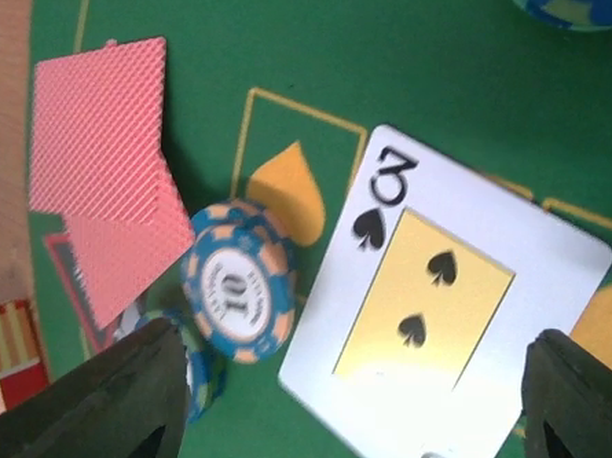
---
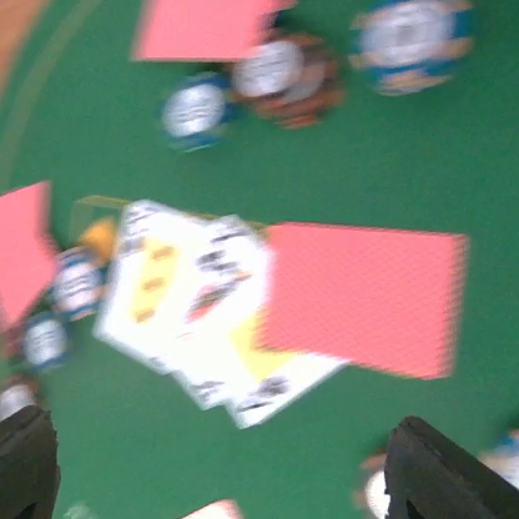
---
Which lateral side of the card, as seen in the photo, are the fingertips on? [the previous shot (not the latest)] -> left
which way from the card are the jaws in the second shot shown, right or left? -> right
